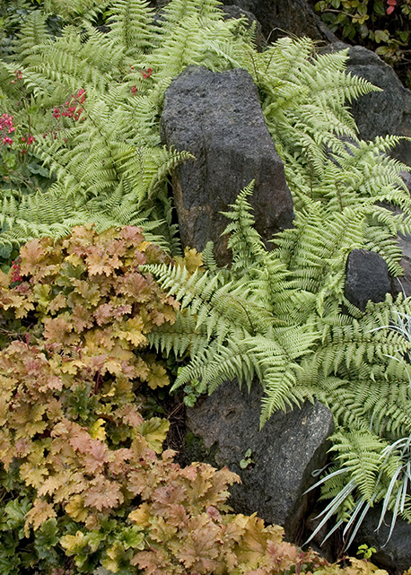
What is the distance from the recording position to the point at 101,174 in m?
3.91

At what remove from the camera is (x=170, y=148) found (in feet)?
12.0

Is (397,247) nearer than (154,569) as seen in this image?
No

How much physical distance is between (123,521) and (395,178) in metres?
2.96

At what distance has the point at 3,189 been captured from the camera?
12.6 feet

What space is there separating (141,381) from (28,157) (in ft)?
6.31

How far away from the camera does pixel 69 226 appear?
12.0ft

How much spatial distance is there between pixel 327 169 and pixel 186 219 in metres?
1.13

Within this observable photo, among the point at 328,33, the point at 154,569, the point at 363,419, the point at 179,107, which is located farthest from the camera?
the point at 328,33

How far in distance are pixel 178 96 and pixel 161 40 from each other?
4.19 ft

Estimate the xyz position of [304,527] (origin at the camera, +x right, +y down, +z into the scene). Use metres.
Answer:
(0.54, 1.30, 3.06)

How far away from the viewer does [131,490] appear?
2514 millimetres

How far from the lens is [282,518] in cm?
289

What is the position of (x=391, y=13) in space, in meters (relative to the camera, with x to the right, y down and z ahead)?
(2.31, -3.41, 7.03)

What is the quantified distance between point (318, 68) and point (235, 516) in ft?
11.7

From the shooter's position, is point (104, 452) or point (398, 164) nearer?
point (104, 452)

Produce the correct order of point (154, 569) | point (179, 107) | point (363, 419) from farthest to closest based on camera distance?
point (179, 107) → point (363, 419) → point (154, 569)

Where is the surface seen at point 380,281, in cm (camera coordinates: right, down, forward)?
(107, -4, 343)

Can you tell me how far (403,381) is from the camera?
10.4 ft

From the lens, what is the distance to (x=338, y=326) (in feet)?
10.9

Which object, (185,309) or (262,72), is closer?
(185,309)

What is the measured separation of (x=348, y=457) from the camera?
2.98 m

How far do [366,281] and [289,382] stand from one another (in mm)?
881
